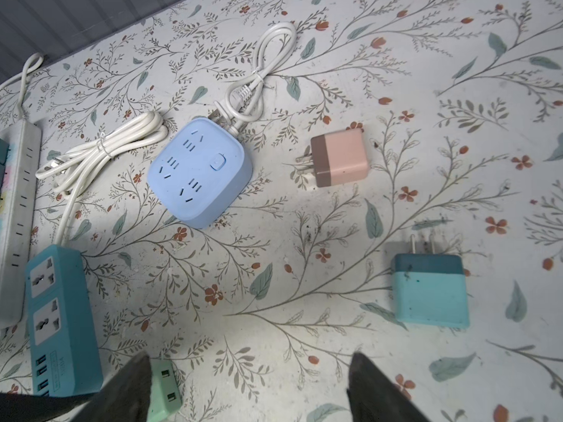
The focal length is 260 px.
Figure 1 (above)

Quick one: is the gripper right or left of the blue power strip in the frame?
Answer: right
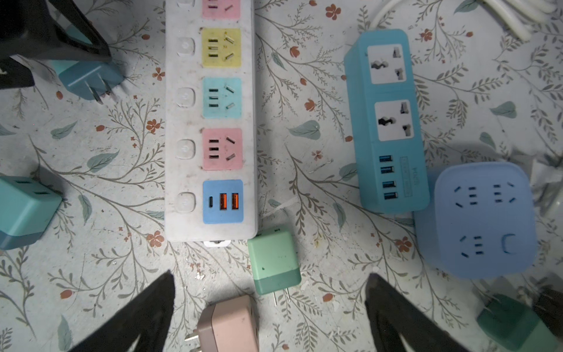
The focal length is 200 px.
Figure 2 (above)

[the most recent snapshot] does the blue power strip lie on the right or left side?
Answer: right
